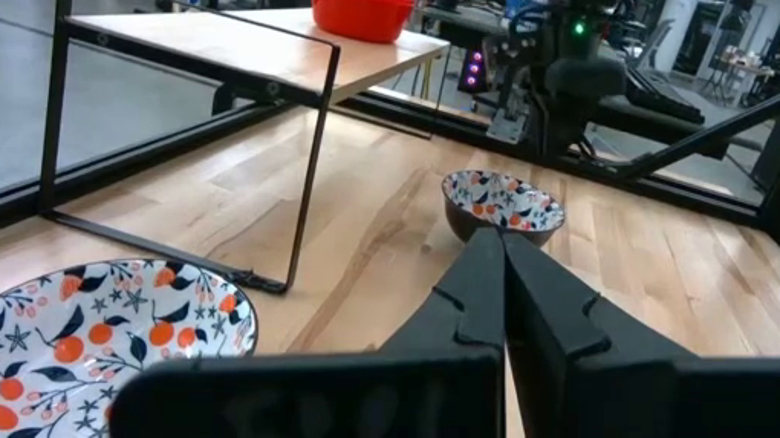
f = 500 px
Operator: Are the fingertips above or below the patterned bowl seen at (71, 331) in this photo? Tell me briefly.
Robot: The fingertips appear above the patterned bowl seen at (71, 331) in the photo.
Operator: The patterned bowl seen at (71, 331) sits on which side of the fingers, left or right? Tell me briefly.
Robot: Going by the photo, left.
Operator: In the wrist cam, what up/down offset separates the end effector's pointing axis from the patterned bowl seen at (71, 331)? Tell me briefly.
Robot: You need 5.2 inches down.
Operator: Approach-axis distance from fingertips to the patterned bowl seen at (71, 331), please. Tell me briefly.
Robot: 5.5 inches along the approach axis.
